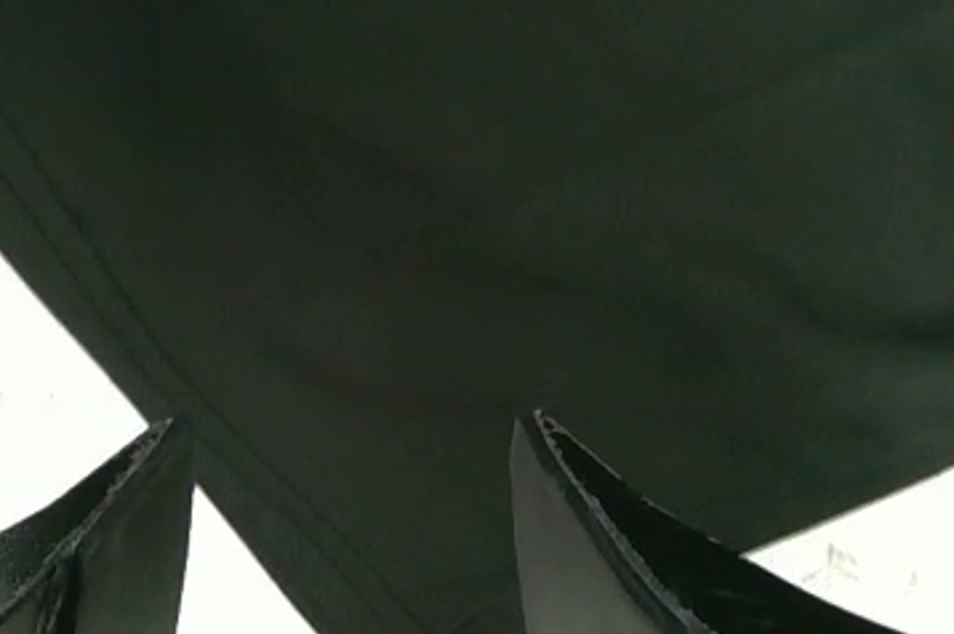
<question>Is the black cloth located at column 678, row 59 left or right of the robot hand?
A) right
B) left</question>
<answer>A) right</answer>
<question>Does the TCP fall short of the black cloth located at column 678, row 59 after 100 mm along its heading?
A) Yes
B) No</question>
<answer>B) No</answer>
